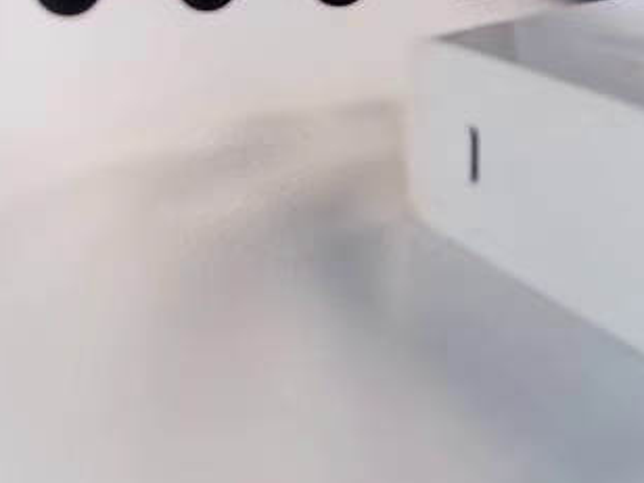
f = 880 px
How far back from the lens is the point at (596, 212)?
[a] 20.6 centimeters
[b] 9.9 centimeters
b
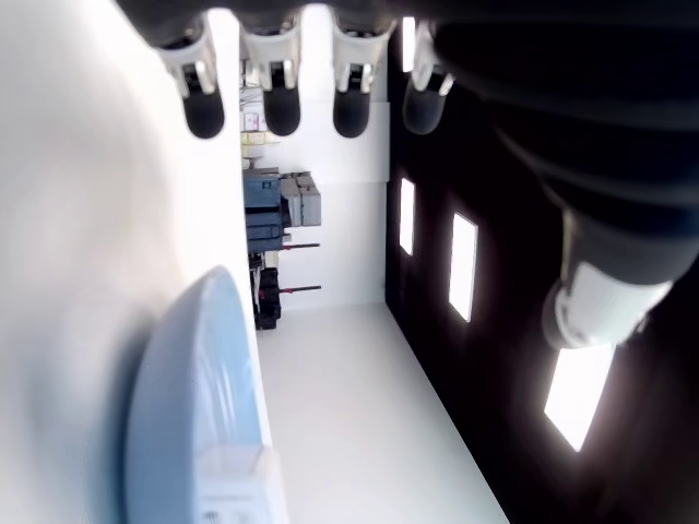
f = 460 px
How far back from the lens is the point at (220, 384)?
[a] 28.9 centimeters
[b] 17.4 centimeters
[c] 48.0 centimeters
b
